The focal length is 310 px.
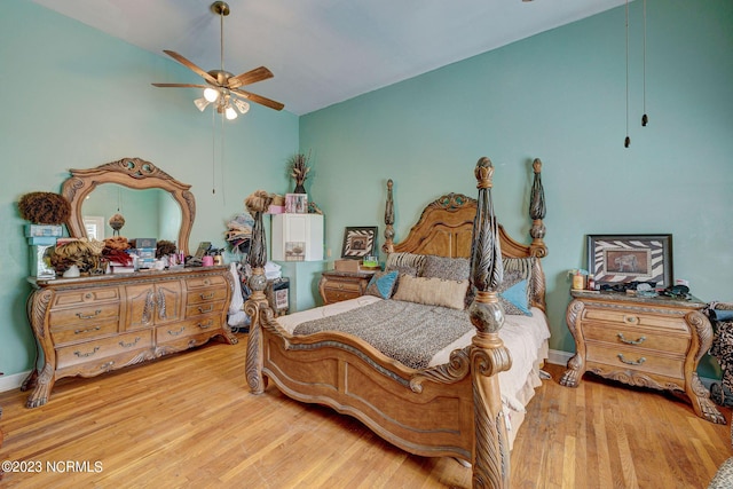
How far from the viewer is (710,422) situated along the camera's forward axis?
6.90 ft

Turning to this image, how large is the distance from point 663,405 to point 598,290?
92cm

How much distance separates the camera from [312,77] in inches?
156

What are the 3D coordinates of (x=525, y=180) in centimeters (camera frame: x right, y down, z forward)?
(166, -67, 326)

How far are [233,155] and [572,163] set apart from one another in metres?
4.08

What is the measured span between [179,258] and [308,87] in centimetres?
277

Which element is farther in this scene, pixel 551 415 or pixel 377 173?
pixel 377 173

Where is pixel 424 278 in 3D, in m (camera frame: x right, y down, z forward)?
(0.58, 0.34, 3.11)

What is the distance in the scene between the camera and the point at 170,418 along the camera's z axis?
2.19 meters

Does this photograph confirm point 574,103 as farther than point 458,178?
No

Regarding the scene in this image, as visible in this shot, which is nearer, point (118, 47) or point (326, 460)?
point (326, 460)

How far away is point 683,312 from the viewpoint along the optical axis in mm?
2264

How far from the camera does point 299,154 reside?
5.21 m

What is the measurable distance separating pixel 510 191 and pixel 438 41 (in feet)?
5.75

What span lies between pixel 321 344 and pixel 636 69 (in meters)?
3.54

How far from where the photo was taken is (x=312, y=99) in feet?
15.2

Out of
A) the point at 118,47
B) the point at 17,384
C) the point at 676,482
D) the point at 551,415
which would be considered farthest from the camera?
the point at 118,47

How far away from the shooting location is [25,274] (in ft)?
8.99

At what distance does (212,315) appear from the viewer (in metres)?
3.57

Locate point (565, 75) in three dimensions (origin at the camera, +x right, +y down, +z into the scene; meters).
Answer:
(1.94, -1.66, 3.03)

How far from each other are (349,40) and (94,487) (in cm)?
394

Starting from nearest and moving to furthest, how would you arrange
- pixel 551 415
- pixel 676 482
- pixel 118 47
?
1. pixel 676 482
2. pixel 551 415
3. pixel 118 47

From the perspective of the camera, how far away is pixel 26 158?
8.95 feet
